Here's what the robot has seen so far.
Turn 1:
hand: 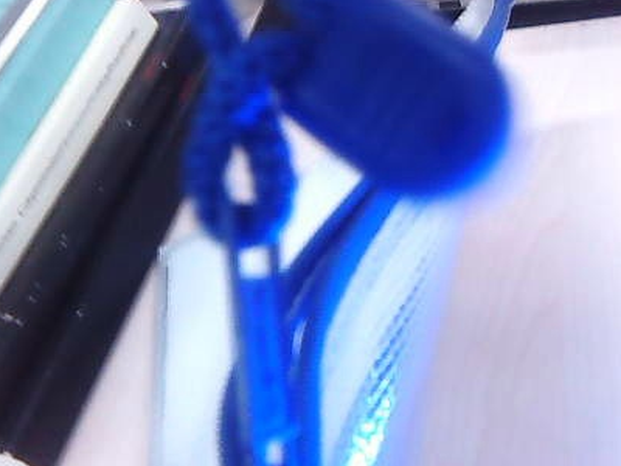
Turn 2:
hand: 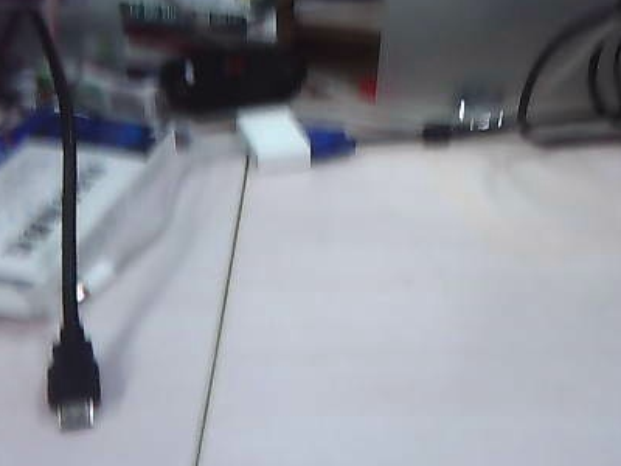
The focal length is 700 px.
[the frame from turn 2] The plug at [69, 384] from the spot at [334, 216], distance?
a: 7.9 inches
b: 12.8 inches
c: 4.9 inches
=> a
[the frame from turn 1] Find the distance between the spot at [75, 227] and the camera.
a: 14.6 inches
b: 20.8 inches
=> a
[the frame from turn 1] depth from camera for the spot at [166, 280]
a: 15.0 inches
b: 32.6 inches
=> a
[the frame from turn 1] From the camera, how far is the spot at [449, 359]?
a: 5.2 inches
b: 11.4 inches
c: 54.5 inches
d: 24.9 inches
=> b
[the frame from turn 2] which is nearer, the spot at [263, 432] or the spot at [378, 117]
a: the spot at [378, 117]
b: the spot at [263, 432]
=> b
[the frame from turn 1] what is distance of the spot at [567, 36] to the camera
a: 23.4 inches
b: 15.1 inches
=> b
